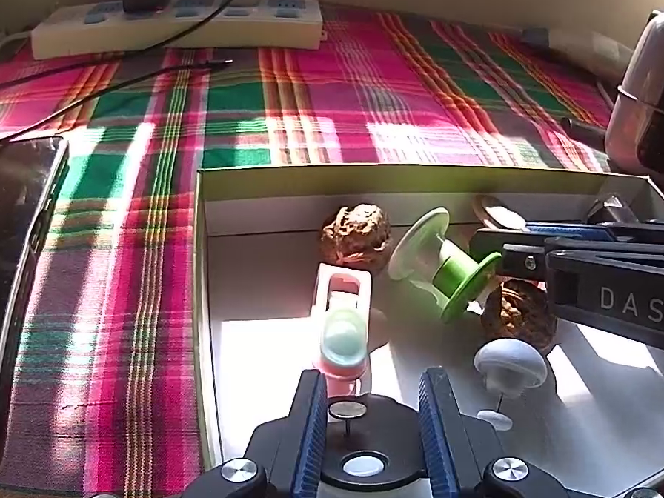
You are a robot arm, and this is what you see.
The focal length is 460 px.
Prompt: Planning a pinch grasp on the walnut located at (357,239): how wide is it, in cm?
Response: about 2.6 cm

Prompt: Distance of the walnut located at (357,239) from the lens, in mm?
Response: about 168 mm

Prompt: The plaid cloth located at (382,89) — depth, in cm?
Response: about 31.5 cm

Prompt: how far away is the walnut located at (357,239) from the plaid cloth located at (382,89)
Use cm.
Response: about 19.0 cm

